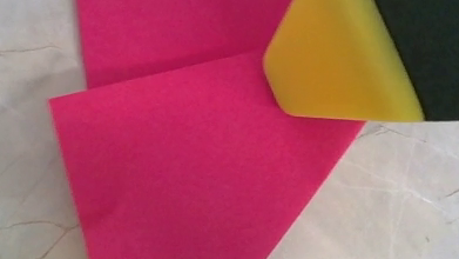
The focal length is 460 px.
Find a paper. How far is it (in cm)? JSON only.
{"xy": [191, 173], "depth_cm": 13.0}
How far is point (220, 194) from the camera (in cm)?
13.2
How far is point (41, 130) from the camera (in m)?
0.124
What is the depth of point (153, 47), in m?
0.133
